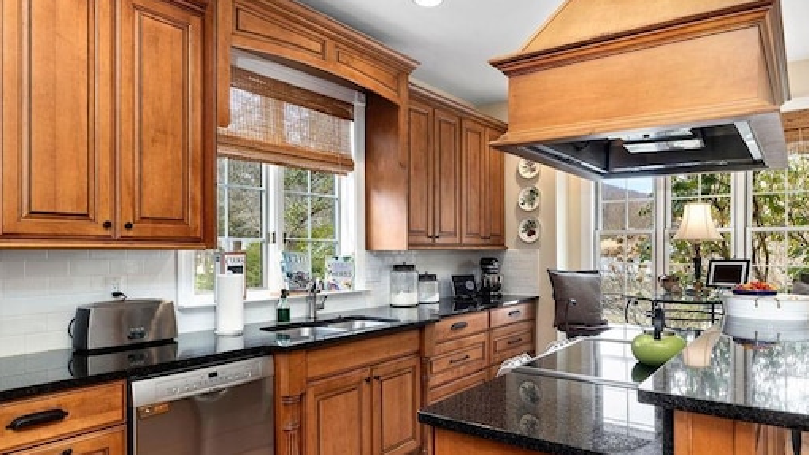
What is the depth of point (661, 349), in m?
1.810
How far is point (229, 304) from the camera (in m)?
2.658
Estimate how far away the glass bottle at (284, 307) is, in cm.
312.1
